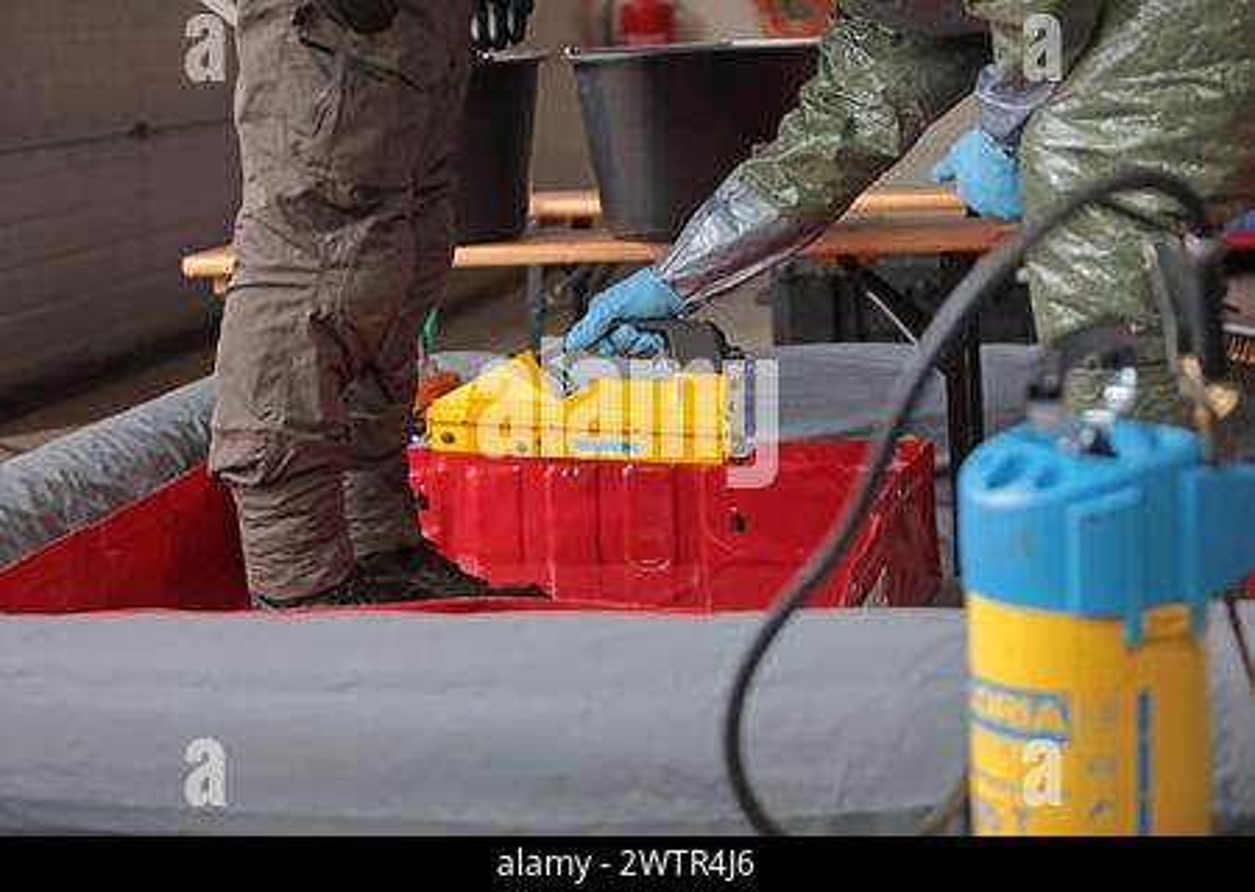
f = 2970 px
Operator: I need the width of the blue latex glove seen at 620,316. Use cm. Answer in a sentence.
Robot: The blue latex glove seen at 620,316 is roughly 8.8 cm across.
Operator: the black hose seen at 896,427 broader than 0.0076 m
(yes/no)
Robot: Yes.
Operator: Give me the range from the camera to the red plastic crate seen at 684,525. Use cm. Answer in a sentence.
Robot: From the lens, the red plastic crate seen at 684,525 is about 360.4 cm away.
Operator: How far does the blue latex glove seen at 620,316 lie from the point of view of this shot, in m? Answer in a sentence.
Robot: The blue latex glove seen at 620,316 has a depth from the camera of 3.523 m.
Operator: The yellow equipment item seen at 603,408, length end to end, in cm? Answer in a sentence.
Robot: Measured along its longest side, the yellow equipment item seen at 603,408 is about 37.6 cm.
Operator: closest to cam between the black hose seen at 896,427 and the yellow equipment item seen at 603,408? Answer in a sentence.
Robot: Weighing the black hose seen at 896,427 against the yellow equipment item seen at 603,408 for camera distance, the nearer is the black hose.
